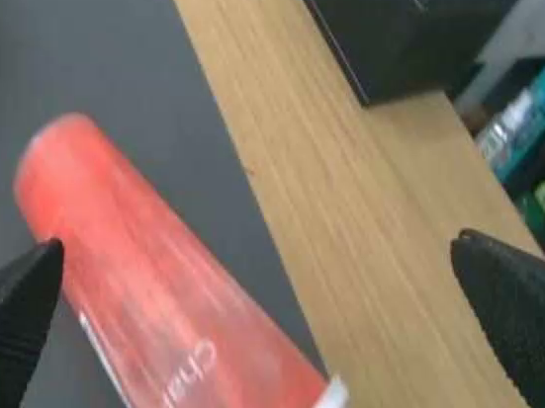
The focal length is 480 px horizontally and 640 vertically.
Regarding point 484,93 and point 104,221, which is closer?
point 104,221

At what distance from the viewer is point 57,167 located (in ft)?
0.79

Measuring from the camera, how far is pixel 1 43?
32.4 centimetres

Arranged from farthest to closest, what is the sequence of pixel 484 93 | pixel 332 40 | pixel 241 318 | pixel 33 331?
pixel 484 93 → pixel 332 40 → pixel 241 318 → pixel 33 331

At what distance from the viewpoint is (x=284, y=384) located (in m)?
0.21

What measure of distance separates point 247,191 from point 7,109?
0.17 meters

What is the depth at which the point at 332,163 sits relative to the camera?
40.5cm

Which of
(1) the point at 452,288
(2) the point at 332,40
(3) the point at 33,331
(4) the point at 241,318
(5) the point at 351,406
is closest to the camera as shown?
(3) the point at 33,331

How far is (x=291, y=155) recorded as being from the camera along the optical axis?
38.9 cm

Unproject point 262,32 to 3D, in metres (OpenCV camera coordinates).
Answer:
(-0.009, -0.119, 0.444)

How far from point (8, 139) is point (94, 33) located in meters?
0.10

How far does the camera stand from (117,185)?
0.791 feet

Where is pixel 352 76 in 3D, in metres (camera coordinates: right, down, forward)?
(0.073, -0.088, 0.452)

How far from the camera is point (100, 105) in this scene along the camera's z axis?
1.099 feet

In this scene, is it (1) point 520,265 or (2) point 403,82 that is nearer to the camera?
(1) point 520,265

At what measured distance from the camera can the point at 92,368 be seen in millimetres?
256

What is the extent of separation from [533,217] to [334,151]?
54.0 centimetres

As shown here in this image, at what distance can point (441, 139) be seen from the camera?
47.7 cm

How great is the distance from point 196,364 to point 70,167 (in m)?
0.10

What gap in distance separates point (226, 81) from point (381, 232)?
155 mm

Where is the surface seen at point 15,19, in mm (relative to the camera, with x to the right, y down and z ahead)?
(-191, -103, 338)

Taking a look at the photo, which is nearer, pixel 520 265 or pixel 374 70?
pixel 520 265
